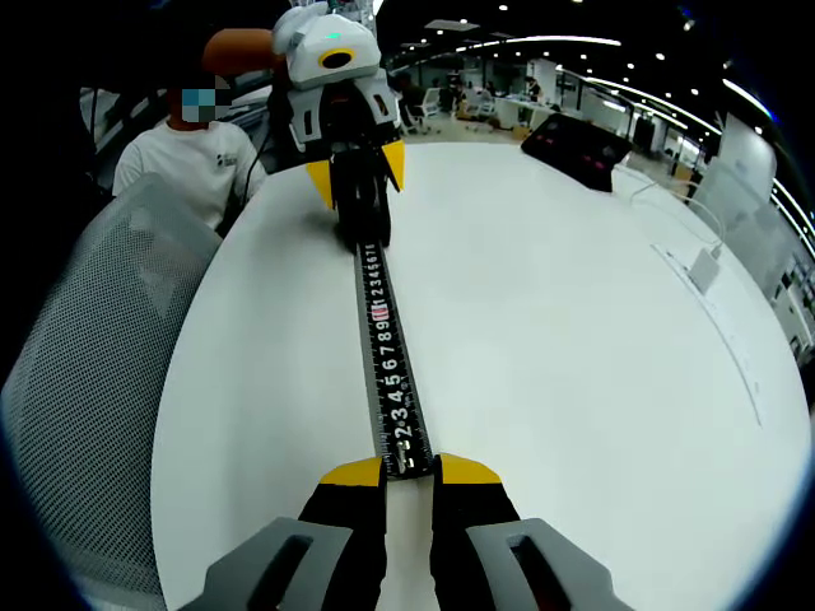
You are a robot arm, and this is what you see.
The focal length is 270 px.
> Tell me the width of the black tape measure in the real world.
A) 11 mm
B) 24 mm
B
